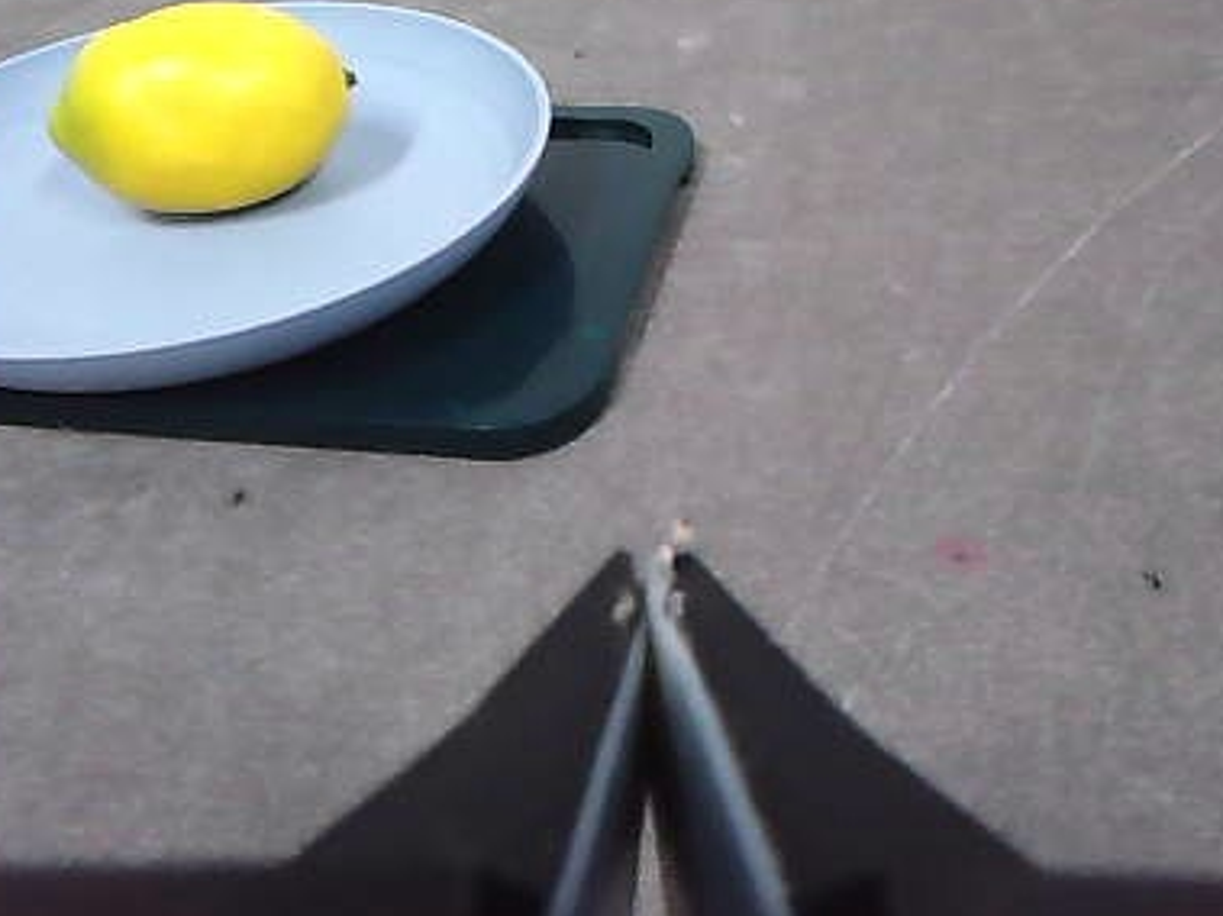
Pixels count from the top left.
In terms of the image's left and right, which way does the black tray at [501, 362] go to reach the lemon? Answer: left
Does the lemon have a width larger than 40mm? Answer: yes
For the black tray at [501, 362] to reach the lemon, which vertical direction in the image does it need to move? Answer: up
